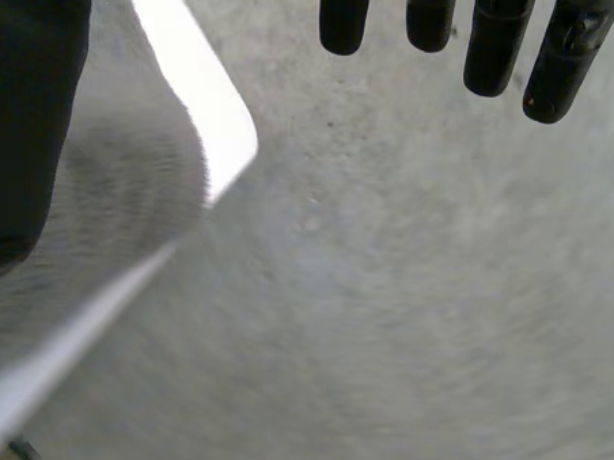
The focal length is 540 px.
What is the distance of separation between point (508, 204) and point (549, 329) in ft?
0.529

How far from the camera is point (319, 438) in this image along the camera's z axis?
0.731m

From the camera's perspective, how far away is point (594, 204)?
0.520 meters

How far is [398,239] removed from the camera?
57.8 centimetres

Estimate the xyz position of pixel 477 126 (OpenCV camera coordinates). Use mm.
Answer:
(164, -99, 511)

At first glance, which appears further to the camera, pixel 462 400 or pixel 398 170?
pixel 462 400

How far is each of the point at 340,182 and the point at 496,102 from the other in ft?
0.563

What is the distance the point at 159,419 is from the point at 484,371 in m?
0.464

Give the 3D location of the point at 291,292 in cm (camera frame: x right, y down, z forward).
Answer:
(-1.8, 7.4, 63.5)

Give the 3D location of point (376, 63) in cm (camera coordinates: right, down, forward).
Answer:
(6.6, -15.7, 50.5)

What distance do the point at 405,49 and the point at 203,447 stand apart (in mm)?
617

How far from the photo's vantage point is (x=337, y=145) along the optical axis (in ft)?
1.793

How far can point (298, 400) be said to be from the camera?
0.709 m

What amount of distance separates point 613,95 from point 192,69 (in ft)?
1.234

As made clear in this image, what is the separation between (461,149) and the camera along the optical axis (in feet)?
1.719

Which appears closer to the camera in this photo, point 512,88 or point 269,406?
point 512,88

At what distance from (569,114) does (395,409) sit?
41.0 centimetres

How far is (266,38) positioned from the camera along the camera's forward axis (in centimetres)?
51.5

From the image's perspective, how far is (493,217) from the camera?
54.7 cm

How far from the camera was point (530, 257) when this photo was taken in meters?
0.557
